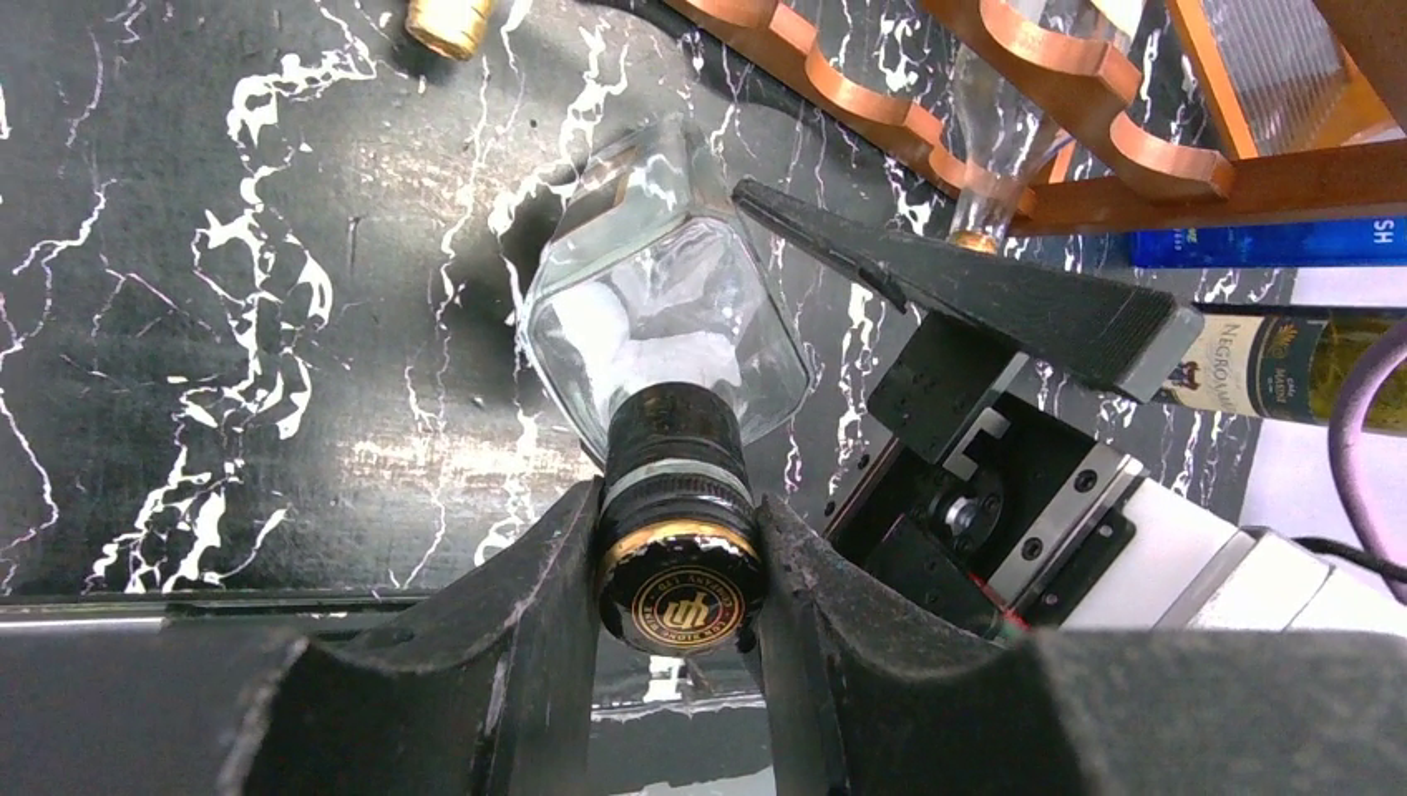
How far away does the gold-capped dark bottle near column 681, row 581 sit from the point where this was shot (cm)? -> Around 11.3 centimeters.
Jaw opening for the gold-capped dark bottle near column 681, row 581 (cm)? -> Close to 2.7 centimeters.
